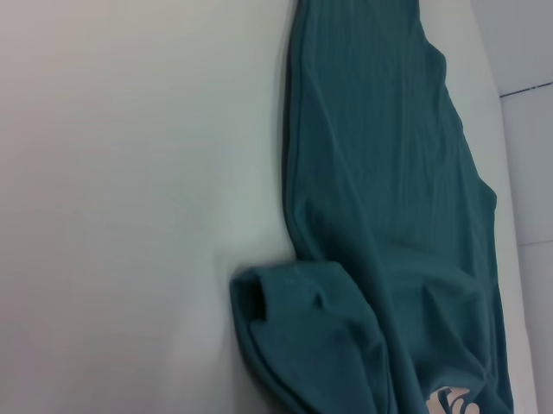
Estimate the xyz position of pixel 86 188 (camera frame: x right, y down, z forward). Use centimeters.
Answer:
(-5.0, -0.6, 14.3)

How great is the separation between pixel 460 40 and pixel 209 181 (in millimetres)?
780

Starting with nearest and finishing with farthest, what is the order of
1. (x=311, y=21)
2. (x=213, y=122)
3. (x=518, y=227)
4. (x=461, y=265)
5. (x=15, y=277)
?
(x=15, y=277), (x=213, y=122), (x=311, y=21), (x=461, y=265), (x=518, y=227)

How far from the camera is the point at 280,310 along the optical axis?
208 mm

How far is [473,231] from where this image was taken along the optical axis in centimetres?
60.6

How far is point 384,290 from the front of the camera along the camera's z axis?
0.845 feet

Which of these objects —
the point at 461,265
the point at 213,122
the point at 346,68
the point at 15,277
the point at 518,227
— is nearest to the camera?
the point at 15,277

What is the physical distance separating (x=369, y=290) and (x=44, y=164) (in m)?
0.161

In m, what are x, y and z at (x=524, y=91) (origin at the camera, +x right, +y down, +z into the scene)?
(0.588, -0.276, 1.234)

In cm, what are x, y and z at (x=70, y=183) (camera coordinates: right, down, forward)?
(-5.2, -0.7, 13.8)

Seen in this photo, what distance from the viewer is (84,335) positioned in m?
0.134

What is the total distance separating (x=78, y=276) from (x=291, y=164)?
126 mm

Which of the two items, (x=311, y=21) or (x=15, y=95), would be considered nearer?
(x=15, y=95)

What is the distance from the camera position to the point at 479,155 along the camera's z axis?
0.806 metres

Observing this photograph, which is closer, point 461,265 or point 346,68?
point 346,68

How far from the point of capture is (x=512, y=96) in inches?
49.06

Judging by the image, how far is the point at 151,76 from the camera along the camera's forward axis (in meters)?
0.174

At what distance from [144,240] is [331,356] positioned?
11.0 cm

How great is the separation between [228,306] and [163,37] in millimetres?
97

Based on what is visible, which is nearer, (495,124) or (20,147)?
(20,147)

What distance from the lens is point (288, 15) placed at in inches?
11.00

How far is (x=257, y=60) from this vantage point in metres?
0.241

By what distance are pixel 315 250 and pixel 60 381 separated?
0.136 m
